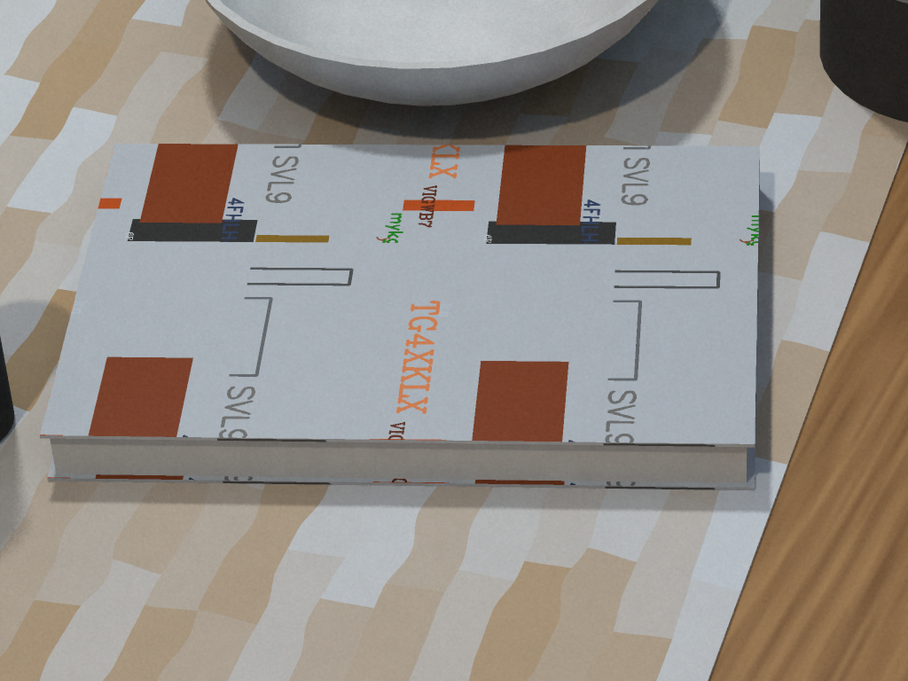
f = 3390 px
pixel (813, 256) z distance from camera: 90.6 cm
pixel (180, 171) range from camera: 92.4 cm
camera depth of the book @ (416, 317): 87.1 cm
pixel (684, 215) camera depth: 89.8 cm
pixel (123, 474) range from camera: 85.3 cm
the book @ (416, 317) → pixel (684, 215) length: 8.0 cm
